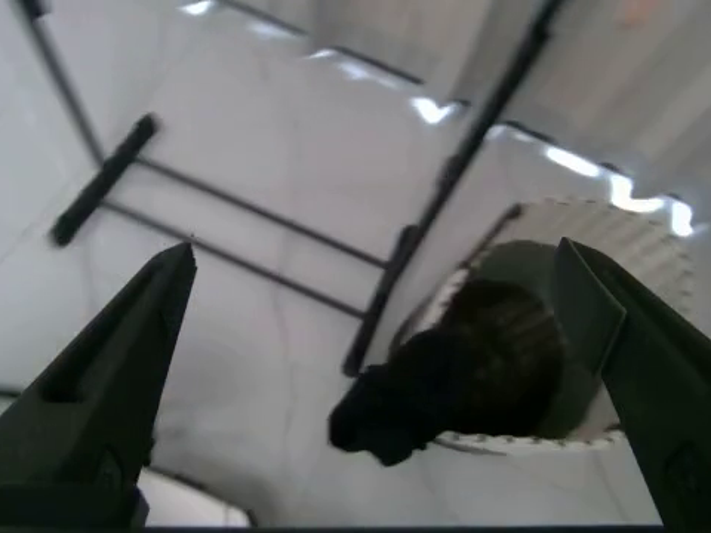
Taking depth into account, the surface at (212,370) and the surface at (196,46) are 0.948 metres apart.
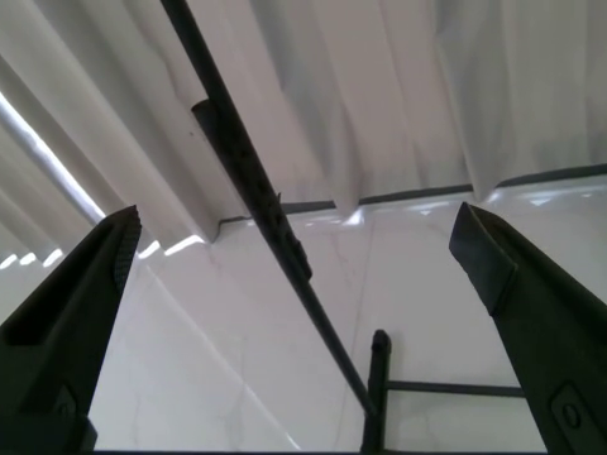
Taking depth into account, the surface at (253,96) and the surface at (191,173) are 0.401 metres apart.
